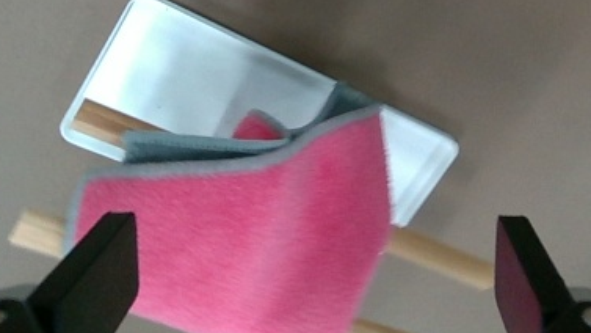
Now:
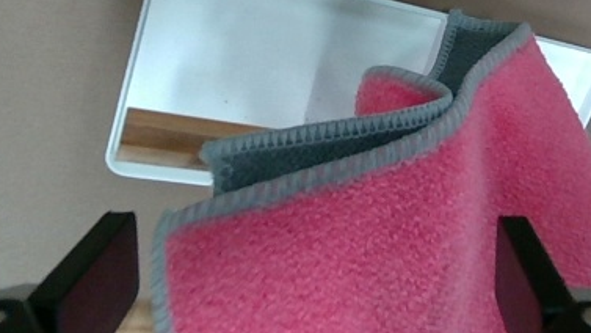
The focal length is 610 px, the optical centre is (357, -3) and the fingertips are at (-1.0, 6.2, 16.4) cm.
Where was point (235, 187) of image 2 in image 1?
[136, 162]
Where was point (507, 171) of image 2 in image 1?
[319, 199]
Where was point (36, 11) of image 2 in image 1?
[40, 12]
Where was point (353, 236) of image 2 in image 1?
[198, 209]
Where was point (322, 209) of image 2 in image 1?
[183, 188]
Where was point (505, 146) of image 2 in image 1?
[323, 183]
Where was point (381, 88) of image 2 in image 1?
[251, 124]
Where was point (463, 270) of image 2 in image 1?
[264, 251]
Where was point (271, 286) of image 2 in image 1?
[140, 226]
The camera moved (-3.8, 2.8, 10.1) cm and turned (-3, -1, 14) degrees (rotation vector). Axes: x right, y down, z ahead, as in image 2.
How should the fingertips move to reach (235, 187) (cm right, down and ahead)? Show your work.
In image 1: (136, 162)
Lens distortion: small
With the camera's turn undone = (136, 162) rotated by (3, 1, -14) degrees = (193, 174)
Shift in x = 193 - 235 = -42 px
Pixels from centre = 193 - 357 = -164 px
Depth = (focal length * move right - pixels from centre * move ahead) / shift = (610 * (-3.8) - (-164) * 10.1) / (-42) = (-2318 - (-1656.4)) / (-42) = -661.6 / (-42) = 15.8 cm
Right of the camera = (x - centre x) * depth / focal length = (235 - 357) * 15.8 / 610 = -3.2 cm
Down from the camera = (y - centre y) * depth / focal length = (187 - (-3)) * 15.8 / 610 = 4.9 cm
From the fingertips = (right, down, depth) - fingertips = (-3.2, 4.9, 15.8) - (-1.0, 6.2, 16.4) = (-2.2, -1.3, -0.6) cm
Between the fingers? maybe
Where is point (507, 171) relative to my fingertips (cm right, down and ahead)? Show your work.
In image 1: (319, 199)
Lens distortion: small
With the camera's turn undone = (319, 199) rotated by (3, 1, -14) degrees = (375, 166)
Shift in x = 375 - 507 = -132 px
Pixels from centre = 375 - 357 = 18 px
Depth = (focal length * move right - pixels from centre * move ahead) / shift = (610 * (-3.8) - 18 * 10.1) / (-132) = (-2318 - 181.8) / (-132) = -2499.8 / (-132) = 18.9 cm
Right of the camera = (x - centre x) * depth / focal length = (507 - 357) * 18.9 / 610 = 4.6 cm
Down from the camera = (y - centre y) * depth / focal length = (171 - (-3)) * 18.9 / 610 = 5.4 cm
From the fingertips = (right, down, depth) - fingertips = (4.6, 5.4, 18.9) - (-1.0, 6.2, 16.4) = (5.6, -0.8, 2.5) cm
Between the fingers? no
